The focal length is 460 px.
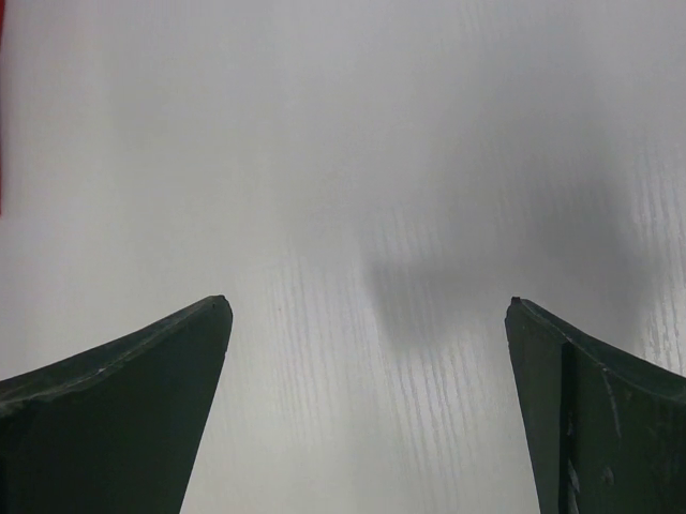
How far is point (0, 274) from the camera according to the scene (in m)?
0.32

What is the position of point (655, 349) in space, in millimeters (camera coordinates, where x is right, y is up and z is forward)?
(106, -31, 147)

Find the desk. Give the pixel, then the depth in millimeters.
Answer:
[413,129], 183 millimeters

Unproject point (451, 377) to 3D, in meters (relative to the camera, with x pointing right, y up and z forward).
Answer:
(0.044, -0.048, 0.181)

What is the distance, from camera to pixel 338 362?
20.6 cm

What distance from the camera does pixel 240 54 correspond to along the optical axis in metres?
0.22

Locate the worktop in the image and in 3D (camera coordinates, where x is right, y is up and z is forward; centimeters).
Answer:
(467,161), at (4.8, 3.7, 17.3)

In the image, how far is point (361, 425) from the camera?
0.20 metres

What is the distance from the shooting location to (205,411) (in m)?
0.14

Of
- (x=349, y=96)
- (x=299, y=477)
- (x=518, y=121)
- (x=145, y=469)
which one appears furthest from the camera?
(x=299, y=477)

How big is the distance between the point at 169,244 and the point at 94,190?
0.07 m

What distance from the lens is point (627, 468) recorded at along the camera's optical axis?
0.225 ft

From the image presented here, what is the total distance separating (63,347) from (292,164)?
0.20 meters

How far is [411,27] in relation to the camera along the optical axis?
181mm

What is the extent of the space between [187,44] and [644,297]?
234mm

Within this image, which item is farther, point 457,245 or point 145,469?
point 457,245

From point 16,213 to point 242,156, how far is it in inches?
7.29

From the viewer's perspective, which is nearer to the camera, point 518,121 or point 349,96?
point 518,121

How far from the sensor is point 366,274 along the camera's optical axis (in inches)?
7.74
